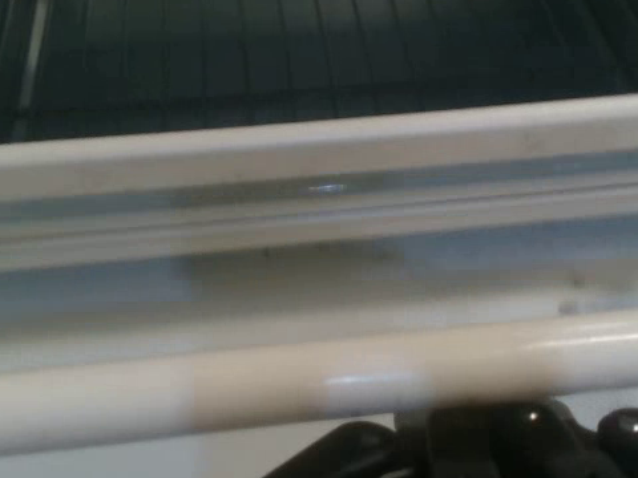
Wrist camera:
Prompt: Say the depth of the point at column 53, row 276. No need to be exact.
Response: Somewhere near 43 cm.

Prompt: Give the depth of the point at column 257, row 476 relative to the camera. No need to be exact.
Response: About 36 cm.

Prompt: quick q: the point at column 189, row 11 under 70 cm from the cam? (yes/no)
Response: yes

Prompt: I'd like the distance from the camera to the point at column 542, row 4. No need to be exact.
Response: Around 54 cm.

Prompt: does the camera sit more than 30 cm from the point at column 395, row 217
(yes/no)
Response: yes

